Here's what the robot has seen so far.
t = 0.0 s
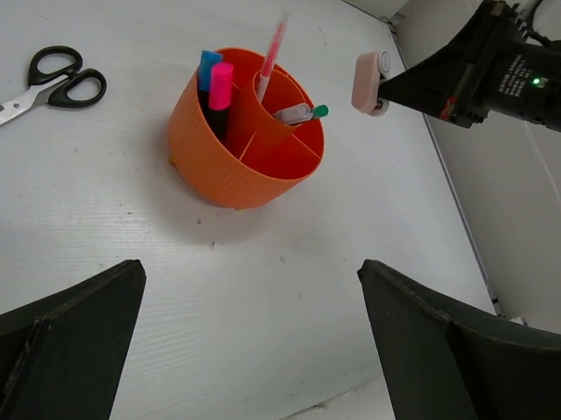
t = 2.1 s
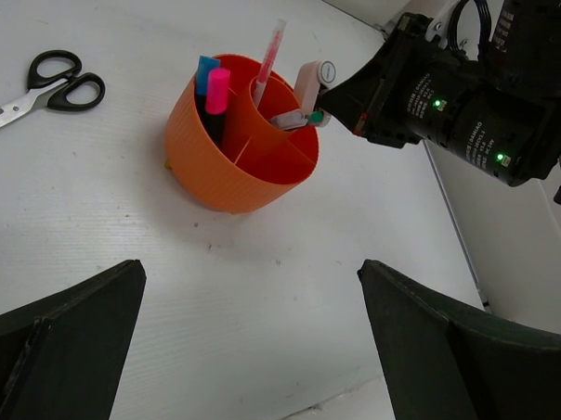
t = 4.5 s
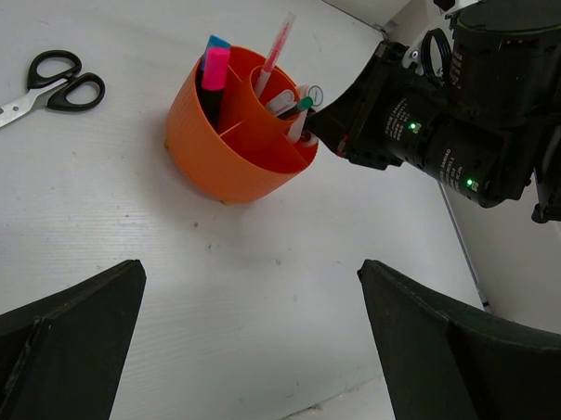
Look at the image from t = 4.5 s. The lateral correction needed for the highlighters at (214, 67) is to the left.
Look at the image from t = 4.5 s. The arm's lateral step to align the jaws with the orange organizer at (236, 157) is 1.9 centimetres to the left.
